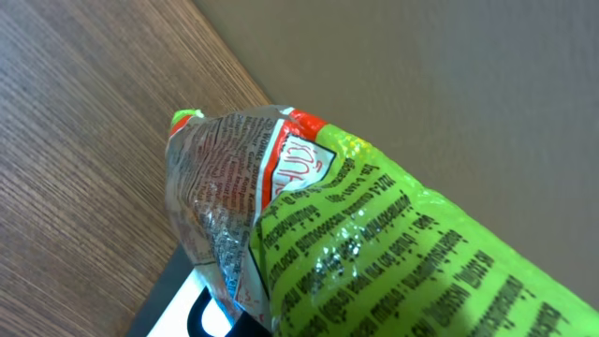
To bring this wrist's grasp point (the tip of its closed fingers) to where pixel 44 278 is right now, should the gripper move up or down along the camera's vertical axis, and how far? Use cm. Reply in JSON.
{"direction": "down", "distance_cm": 2.2}

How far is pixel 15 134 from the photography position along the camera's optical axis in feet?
0.52

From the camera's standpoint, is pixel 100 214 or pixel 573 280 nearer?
pixel 100 214

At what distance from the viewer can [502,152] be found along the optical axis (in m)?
0.19

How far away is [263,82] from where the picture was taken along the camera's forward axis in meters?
0.26

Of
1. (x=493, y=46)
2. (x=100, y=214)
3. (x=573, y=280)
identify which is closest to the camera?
(x=493, y=46)

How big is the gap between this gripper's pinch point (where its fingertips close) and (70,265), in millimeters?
139

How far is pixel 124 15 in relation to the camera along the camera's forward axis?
8.05 inches

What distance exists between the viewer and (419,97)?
194mm

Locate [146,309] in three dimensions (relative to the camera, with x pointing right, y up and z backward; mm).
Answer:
(-81, -77, -163)

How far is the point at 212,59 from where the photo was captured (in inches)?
9.53

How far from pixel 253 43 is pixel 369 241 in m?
0.21

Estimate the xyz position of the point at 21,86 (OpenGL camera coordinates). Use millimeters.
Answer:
(-149, 44, -162)

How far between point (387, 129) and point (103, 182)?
0.625 ft

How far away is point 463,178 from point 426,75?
0.08 meters

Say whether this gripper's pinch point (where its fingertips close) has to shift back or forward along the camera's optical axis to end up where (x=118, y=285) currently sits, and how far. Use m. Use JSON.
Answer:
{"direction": "forward", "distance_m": 0.078}

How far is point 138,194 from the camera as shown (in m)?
0.19

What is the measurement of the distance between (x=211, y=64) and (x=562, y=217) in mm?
271

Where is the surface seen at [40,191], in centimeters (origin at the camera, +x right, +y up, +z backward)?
(-13.6, -1.2, -15.9)

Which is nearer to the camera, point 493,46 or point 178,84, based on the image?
point 493,46

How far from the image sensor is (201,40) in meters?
0.24

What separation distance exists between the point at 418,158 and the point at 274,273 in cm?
18.7

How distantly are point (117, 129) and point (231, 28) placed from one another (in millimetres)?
118

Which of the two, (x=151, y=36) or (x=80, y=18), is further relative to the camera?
(x=151, y=36)

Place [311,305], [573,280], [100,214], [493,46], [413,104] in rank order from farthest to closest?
[573,280]
[413,104]
[100,214]
[493,46]
[311,305]

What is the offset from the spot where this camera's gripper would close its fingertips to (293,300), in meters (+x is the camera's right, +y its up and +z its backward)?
(0.000, 0.007, 0.031)

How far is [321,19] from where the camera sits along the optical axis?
0.19m
